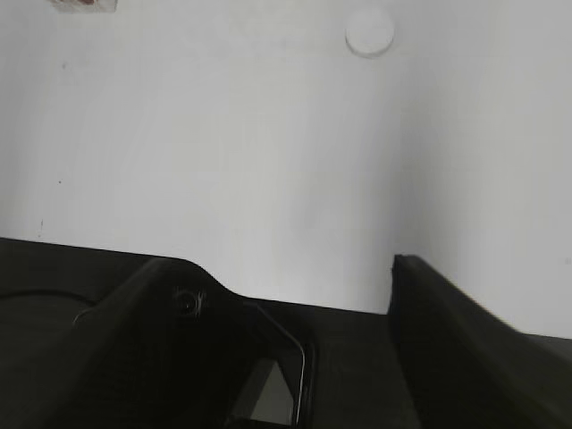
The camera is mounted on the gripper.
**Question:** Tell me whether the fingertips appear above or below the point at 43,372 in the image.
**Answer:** above

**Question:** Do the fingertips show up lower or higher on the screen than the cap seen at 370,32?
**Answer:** lower

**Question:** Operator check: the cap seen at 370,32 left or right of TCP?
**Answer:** right

